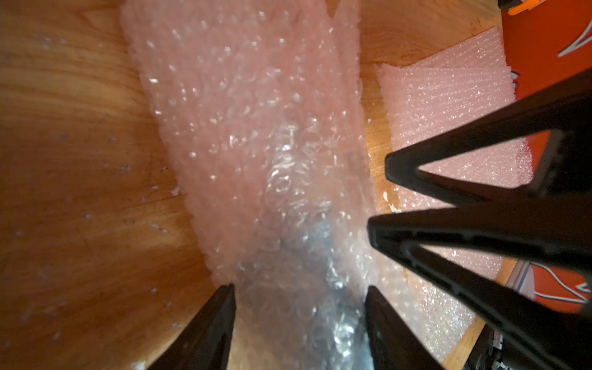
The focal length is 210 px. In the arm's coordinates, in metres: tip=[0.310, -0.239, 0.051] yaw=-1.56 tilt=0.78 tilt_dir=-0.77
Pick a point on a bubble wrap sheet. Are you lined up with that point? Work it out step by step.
Bubble wrap sheet: at (453, 88)
Where the gripper would land if lowered vertically: (268, 273)
Gap right in the picture ≈ 0.253 m
Gap up in the picture ≈ 0.167 m
Picture right, in the arm's axes = (cos(yaw), sin(yaw)) = (cos(-1.56), sin(-1.56)) = (0.011, -1.000)
Picture up, in the arm's axes = (-sin(yaw), cos(yaw)) = (1.000, 0.011)
Move = gap right * picture right + gap up * picture up = 0.253 * (0.011, -1.000) + 0.167 * (1.000, 0.011) = (0.170, -0.251) m
Target = tip + move = (0.310, -0.239) + (0.170, -0.251) = (0.480, -0.490) m
Distance to move = sqrt(0.170^2 + (-0.251)^2) = 0.303 m
Lined up (within 0.02 m)? 0.303 >= 0.02, so no
